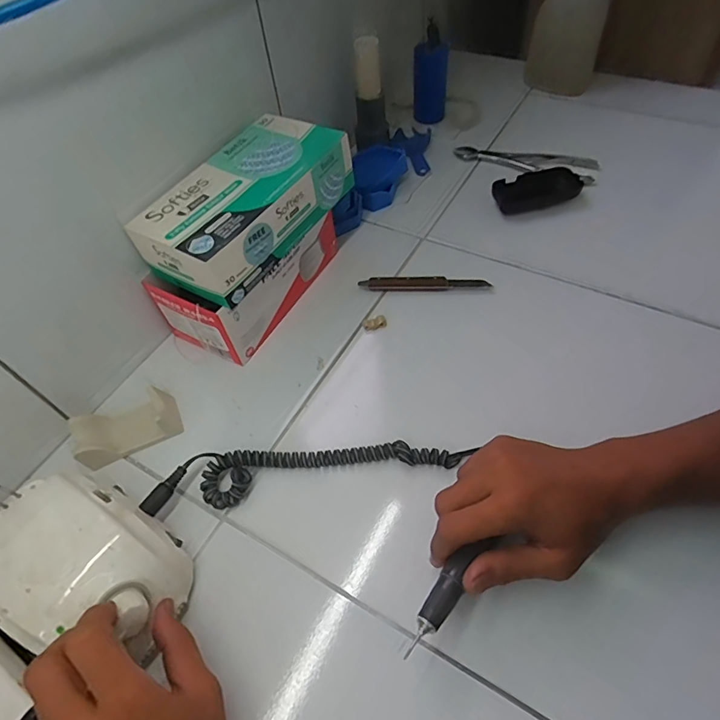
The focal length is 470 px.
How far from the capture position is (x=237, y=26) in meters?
0.491

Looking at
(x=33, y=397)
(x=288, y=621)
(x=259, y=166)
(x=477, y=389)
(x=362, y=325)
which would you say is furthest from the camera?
(x=477, y=389)

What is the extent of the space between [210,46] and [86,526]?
480mm

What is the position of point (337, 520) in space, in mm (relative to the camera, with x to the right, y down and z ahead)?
(-19, 137, 407)

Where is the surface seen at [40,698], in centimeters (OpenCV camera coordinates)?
(-17.6, 18.6, 26.1)

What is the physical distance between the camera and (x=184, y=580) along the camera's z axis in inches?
14.60

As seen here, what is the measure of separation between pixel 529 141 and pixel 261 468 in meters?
0.810

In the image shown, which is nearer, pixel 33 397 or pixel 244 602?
pixel 244 602

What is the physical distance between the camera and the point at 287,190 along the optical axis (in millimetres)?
439

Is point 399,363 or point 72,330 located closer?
point 72,330

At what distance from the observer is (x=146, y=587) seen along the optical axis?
1.119 feet

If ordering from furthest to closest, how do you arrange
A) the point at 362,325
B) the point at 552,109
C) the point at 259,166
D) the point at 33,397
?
1. the point at 552,109
2. the point at 362,325
3. the point at 259,166
4. the point at 33,397

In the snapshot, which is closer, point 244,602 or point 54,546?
point 54,546

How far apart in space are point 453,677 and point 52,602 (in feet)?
0.917

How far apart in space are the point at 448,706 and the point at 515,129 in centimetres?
89.8

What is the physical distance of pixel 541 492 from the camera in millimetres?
318

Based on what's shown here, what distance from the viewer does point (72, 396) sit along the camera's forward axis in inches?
18.08

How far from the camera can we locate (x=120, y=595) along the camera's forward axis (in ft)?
1.063

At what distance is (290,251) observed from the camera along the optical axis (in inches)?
19.65

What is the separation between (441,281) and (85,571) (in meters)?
0.426

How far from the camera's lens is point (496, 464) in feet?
1.111

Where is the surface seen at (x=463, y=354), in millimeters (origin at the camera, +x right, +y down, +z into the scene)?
(141, -7, 643)

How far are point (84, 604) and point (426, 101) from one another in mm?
772
